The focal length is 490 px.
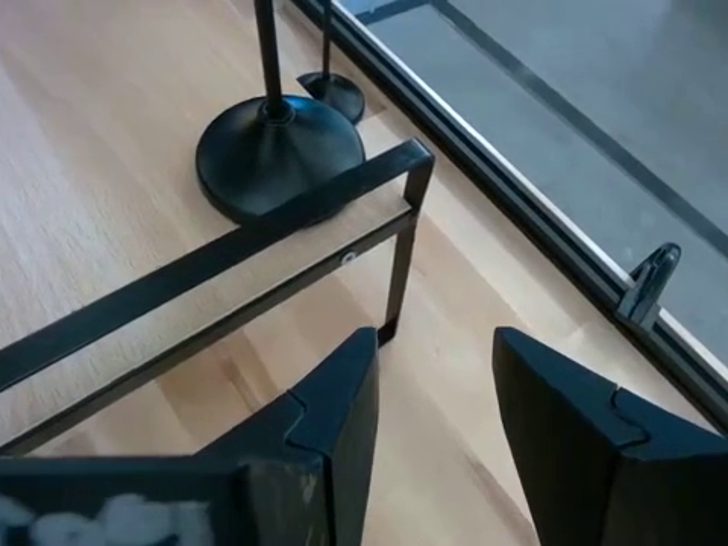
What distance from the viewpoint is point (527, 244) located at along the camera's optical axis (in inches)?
14.63

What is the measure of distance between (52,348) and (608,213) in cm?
156.6

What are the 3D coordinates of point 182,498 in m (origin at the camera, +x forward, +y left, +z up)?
(0.034, 0.012, -0.015)

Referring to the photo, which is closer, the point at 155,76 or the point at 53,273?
the point at 53,273

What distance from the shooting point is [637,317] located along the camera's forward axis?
31.6cm

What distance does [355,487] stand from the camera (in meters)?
0.075

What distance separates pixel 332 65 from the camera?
456 millimetres

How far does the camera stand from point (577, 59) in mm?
1806

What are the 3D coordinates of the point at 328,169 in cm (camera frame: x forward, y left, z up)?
(19.5, 1.3, 4.1)

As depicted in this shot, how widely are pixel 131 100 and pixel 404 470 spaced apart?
242 millimetres

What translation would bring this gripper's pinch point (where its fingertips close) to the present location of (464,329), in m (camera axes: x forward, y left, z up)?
(0.230, -0.052, -0.021)

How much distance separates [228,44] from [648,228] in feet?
4.925

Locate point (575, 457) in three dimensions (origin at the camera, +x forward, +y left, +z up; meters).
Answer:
(0.068, -0.030, -0.026)

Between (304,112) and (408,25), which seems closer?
(304,112)

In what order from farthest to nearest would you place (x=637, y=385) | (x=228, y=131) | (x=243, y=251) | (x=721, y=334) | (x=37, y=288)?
(x=721, y=334) → (x=637, y=385) → (x=228, y=131) → (x=37, y=288) → (x=243, y=251)

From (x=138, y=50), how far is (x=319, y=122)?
0.106m

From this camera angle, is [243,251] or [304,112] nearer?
[243,251]

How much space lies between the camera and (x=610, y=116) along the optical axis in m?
1.666

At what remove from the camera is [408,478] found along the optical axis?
291 millimetres

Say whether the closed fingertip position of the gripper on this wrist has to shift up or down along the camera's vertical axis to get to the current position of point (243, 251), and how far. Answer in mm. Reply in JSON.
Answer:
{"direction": "up", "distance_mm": 25}

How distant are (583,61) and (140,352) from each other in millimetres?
2044

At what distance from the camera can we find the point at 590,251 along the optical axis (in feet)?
1.149

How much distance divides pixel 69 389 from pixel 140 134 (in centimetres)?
10.9

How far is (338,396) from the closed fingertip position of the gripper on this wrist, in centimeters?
4.2

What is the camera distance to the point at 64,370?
16.6 centimetres

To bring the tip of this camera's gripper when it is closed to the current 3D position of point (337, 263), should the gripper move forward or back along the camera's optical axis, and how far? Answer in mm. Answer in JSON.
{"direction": "forward", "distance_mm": 92}

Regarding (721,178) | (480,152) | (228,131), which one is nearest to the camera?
(228,131)
